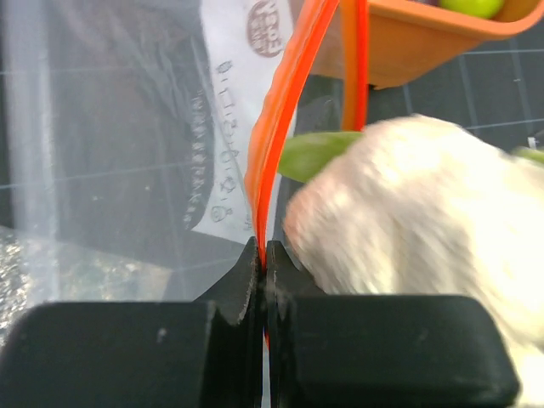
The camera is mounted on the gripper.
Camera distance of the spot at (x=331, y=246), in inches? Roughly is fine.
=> 4
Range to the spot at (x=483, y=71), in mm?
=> 478
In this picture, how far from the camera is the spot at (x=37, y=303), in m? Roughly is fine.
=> 0.30
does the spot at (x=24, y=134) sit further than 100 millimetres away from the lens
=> yep
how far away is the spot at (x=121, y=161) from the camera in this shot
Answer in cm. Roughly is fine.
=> 33
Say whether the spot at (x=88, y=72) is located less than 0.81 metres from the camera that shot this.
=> yep
